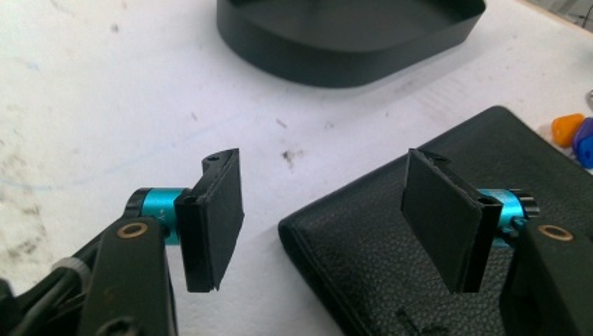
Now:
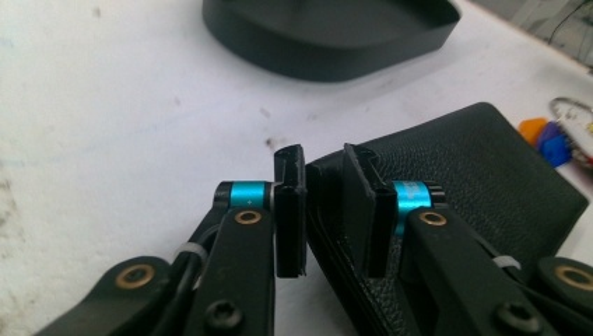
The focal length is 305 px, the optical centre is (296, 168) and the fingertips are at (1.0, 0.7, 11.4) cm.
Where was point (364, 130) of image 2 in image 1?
[384, 137]
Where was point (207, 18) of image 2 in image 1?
[221, 28]
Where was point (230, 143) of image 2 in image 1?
[247, 158]
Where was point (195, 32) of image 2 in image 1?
[210, 43]
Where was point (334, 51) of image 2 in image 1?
[351, 54]
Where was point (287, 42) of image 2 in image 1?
[301, 51]
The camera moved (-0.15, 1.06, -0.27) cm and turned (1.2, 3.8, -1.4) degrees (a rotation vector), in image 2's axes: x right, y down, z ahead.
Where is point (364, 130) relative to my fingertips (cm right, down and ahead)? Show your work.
Match in image 1: (384, 137)
Lens distortion: small
Without the rotation = (384, 137) rotated by (-1.2, -3.8, 1.4) degrees = (363, 146)
Shift in y = 146 - 130 = 16 px
Pixels from centre = 146 - 168 = -22 px
Depth = (focal length * move down - pixels from centre * move ahead) / shift = (305 * 1.06 - (-22) * (-0.27)) / 16 = (323.3 - 5.94) / 16 = 317.36 / 16 = 19.8 cm
Right of the camera = (x - centre x) * depth / focal length = (364 - 296) * 19.8 / 305 = 4.4 cm
Down from the camera = (y - centre y) * depth / focal length = (130 - 168) * 19.8 / 305 = -2.5 cm
From the fingertips = (right, down, depth) - fingertips = (4.4, -2.5, 19.8) - (1.0, 0.7, 11.4) = (3.4, -3.2, 8.4) cm
Is that point where the fingertips would close? no
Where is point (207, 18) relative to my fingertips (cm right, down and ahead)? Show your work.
Match in image 1: (221, 28)
Lens distortion: small
Without the rotation = (221, 28) rotated by (-1.2, -3.8, 1.4) degrees = (203, 31)
Shift in y = 31 - 18 = 13 px
Pixels from centre = 31 - 168 = -137 px
Depth = (focal length * move down - pixels from centre * move ahead) / shift = (305 * 1.06 - (-137) * (-0.27)) / 13 = (323.3 - 36.99) / 13 = 286.31 / 13 = 22.0 cm
Right of the camera = (x - centre x) * depth / focal length = (207 - 296) * 22.0 / 305 = -6.4 cm
Down from the camera = (y - centre y) * depth / focal length = (18 - 168) * 22.0 / 305 = -10.8 cm
From the fingertips = (right, down, depth) - fingertips = (-6.4, -10.8, 22.0) - (1.0, 0.7, 11.4) = (-7.4, -11.5, 10.6) cm
Is that point where the fingertips would close? no
